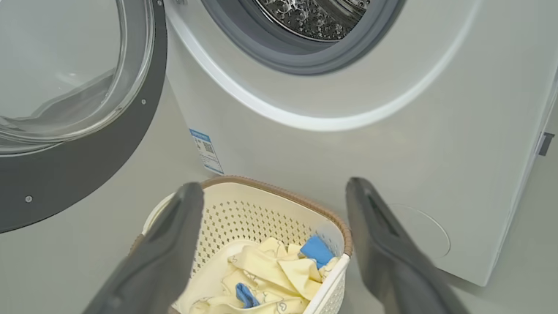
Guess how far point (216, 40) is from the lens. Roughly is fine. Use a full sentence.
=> The camera is separated from point (216, 40) by 22 inches.
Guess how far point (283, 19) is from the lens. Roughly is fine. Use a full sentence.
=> The camera is separated from point (283, 19) by 21 inches.
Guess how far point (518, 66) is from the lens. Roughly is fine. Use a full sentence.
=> The camera is separated from point (518, 66) by 12 inches.
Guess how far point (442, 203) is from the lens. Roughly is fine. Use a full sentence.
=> The camera is separated from point (442, 203) by 18 inches.
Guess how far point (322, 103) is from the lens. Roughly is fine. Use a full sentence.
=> The camera is separated from point (322, 103) by 20 inches.
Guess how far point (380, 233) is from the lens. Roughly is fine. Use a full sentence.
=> The camera is separated from point (380, 233) by 4 inches.
